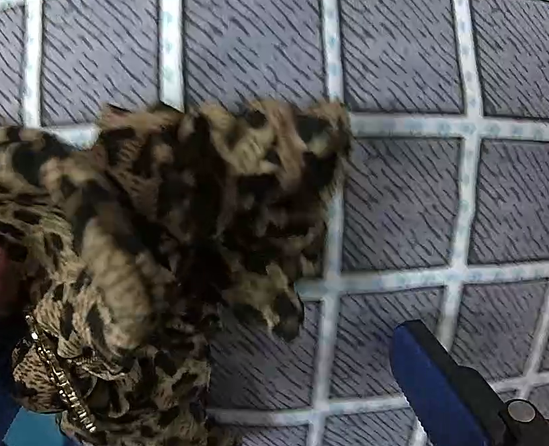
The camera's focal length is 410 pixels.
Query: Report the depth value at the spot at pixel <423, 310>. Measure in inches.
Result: 4.3 inches
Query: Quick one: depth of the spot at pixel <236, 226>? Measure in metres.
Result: 0.083 metres
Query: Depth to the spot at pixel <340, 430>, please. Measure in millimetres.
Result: 119 millimetres
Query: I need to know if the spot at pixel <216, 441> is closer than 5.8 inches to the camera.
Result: yes
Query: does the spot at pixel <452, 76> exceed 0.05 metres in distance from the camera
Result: yes
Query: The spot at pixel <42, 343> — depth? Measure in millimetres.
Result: 79 millimetres
